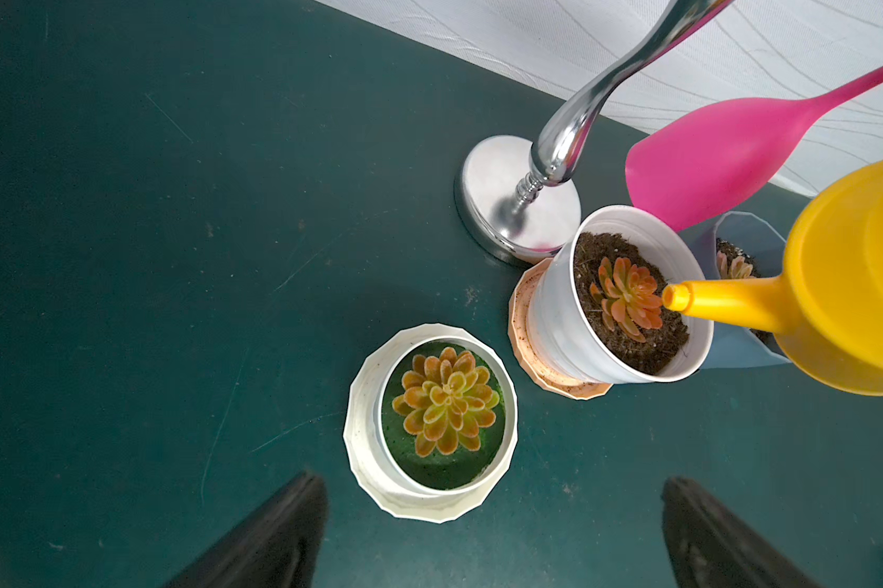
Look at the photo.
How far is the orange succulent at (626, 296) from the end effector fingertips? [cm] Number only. 20.0
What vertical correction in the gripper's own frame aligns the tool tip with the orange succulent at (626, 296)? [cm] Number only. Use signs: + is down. 3.1
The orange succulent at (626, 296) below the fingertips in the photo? no
